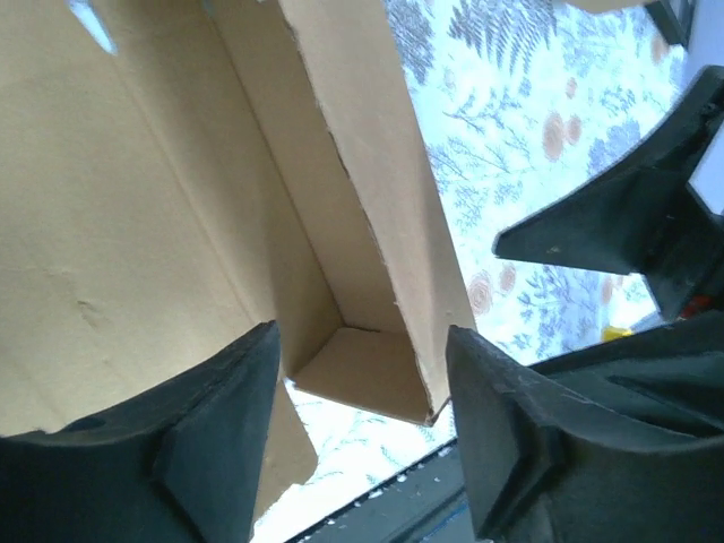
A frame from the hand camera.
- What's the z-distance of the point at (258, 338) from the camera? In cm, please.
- 12.5 centimetres.
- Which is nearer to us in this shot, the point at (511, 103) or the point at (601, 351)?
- The point at (601, 351).
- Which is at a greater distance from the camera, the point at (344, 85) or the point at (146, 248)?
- The point at (146, 248).
